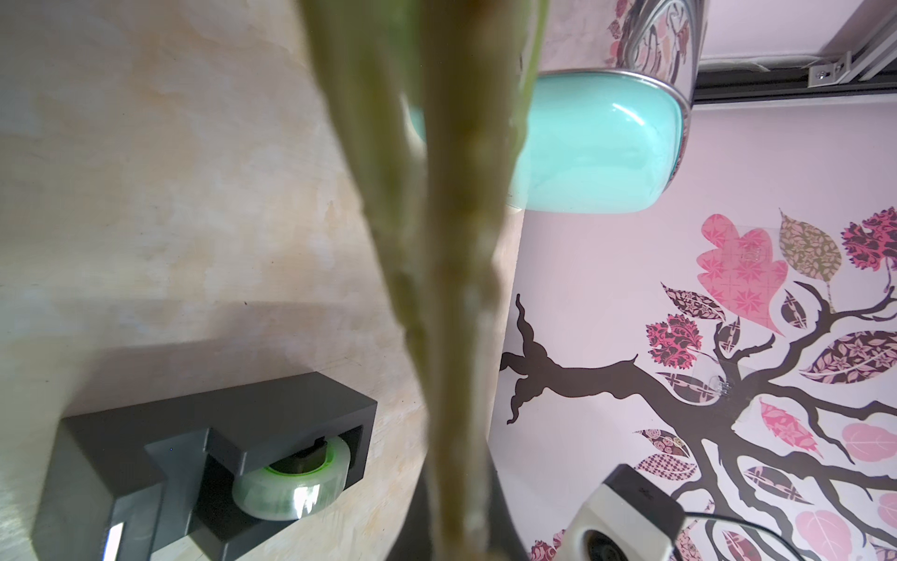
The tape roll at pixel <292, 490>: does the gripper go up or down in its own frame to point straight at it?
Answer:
Shift down.
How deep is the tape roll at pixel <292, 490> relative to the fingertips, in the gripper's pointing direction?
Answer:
Still 1.4cm.
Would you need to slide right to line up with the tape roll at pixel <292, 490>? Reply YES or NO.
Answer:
NO
